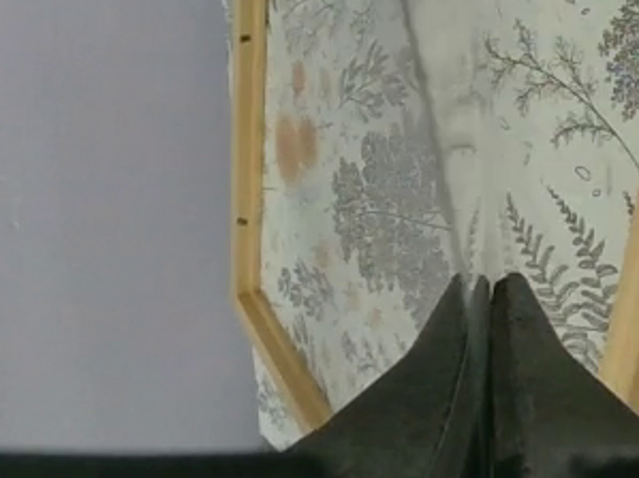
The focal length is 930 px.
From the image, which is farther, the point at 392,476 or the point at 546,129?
the point at 546,129

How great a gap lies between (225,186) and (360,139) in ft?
0.956

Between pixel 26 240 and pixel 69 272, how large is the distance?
3.8 cm

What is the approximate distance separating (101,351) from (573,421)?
68.7 centimetres

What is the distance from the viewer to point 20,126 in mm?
699

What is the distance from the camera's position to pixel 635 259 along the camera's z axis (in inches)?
10.21

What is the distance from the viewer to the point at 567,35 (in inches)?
11.68

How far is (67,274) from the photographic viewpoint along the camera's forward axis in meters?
0.726

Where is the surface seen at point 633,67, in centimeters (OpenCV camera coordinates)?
(9.5, -5.2, 26.7)

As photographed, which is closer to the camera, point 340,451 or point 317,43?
point 340,451

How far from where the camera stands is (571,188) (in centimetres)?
30.8

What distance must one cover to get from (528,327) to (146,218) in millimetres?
644

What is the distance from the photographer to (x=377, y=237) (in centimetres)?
47.1

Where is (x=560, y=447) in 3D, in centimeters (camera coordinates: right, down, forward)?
(2.1, 1.8, 7.8)

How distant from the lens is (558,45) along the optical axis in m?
0.301

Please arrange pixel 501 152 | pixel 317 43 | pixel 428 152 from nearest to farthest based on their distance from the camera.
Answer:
pixel 501 152 → pixel 428 152 → pixel 317 43

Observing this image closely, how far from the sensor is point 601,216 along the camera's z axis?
0.965ft

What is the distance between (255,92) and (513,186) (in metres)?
0.305

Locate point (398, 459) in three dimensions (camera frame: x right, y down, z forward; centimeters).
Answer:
(0.7, 1.8, 7.7)

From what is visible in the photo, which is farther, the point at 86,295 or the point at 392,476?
the point at 86,295

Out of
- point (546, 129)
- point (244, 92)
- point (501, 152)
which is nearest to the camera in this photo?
point (546, 129)

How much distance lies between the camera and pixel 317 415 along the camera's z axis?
22.90 inches

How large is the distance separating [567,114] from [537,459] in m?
0.246
